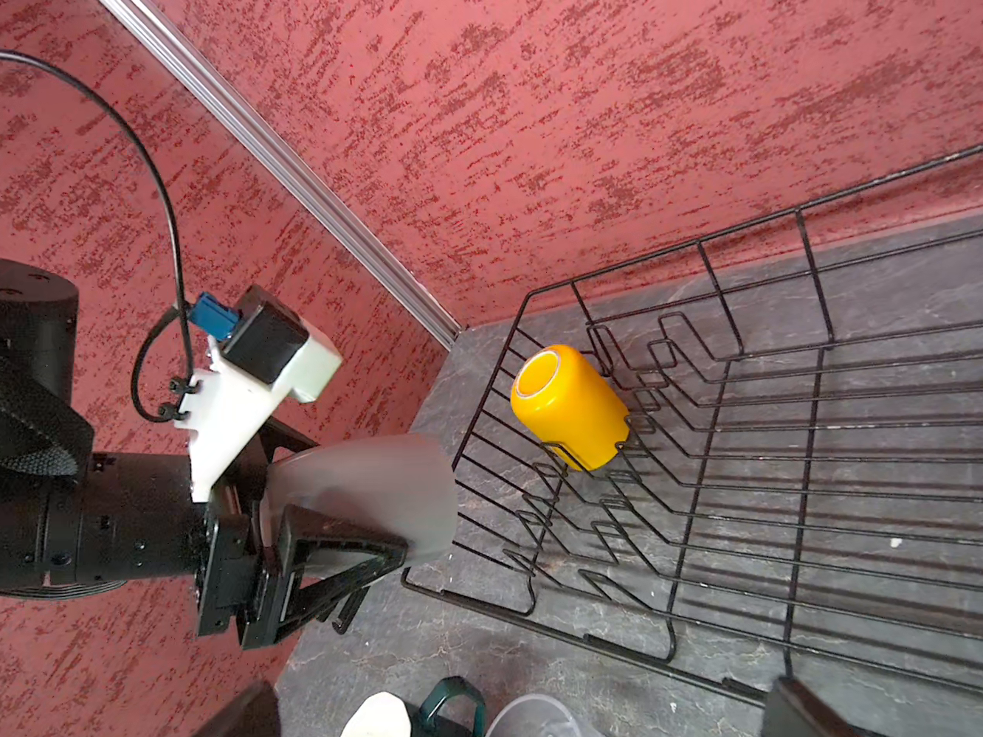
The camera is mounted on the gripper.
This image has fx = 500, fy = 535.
The yellow mug @ (569, 406) lies at roughly 43.7 cm from the camera.
A gripper closing on the yellow mug @ (569, 406) needs an opening of about 7.7 cm.
From the lens, the dish rack @ (913, 488) is about 33.7 cm away.
From one end to the other, the yellow mug @ (569, 406) is roughly 11.7 cm.
